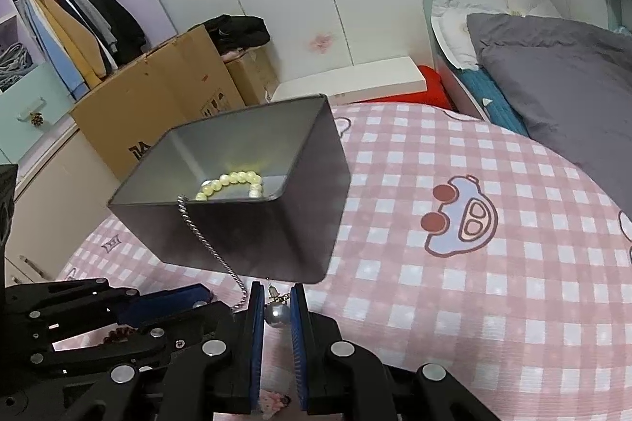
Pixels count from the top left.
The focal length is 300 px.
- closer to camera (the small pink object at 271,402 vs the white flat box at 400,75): the small pink object
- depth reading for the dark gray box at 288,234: 135 mm
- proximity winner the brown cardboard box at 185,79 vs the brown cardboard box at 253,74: the brown cardboard box at 185,79
